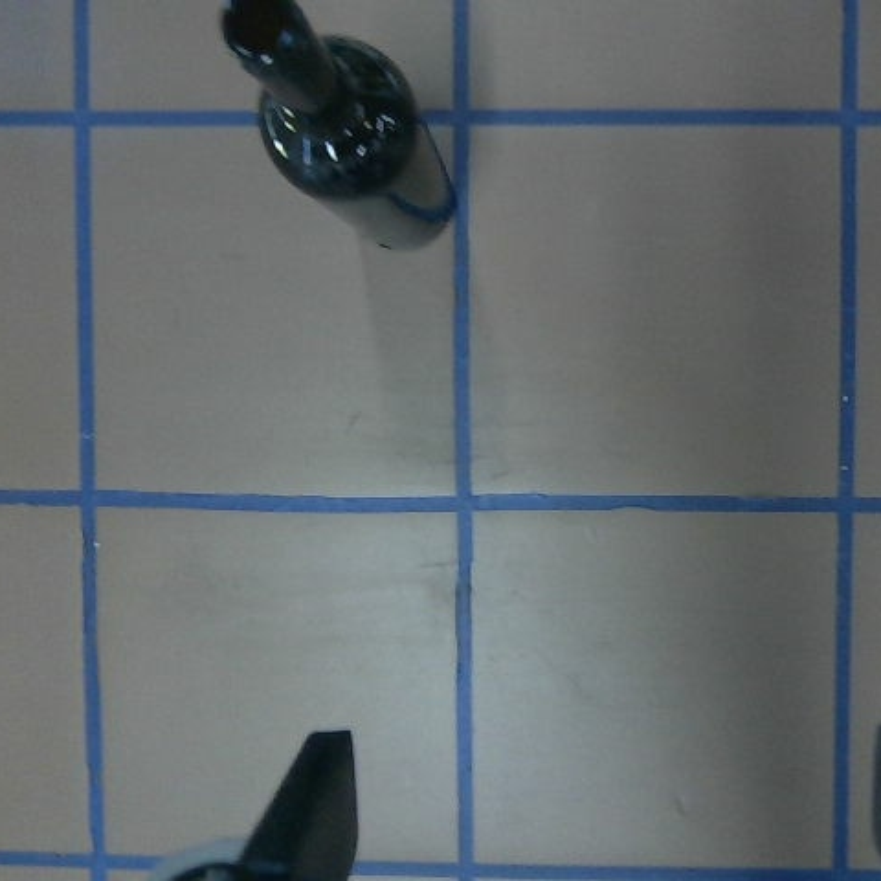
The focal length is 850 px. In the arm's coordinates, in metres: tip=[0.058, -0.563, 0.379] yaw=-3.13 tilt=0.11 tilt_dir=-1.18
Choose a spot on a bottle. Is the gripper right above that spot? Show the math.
Bottle: at (347, 138)
Going straight down, the gripper lands at: (587, 535)
Offset right in the picture: about -0.095 m
Offset up in the picture: about 0.178 m
Picture right, in the arm's axes = (cos(yaw), sin(yaw)) = (cos(-3.13), sin(-3.13)) = (-1.000, -0.012)
Picture up, in the arm's axes = (-sin(yaw), cos(yaw)) = (0.012, -1.000)
Move = offset right * picture right + offset up * picture up = -0.095 * (-1.000, -0.012) + 0.178 * (0.012, -1.000) = (0.097, -0.177) m
Target = tip + move = (0.058, -0.563) + (0.097, -0.177) = (0.155, -0.740) m
Length of the move = sqrt(0.097^2 + (-0.177)^2) = 0.202 m
Lined up (within 0.02 m)? 0.202 >= 0.02, so no
